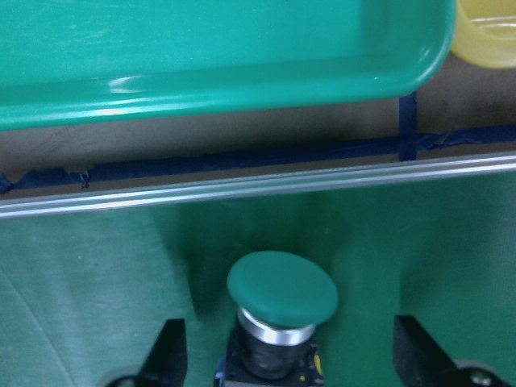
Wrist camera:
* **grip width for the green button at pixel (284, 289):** 4 centimetres.
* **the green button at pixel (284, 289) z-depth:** 14 centimetres.
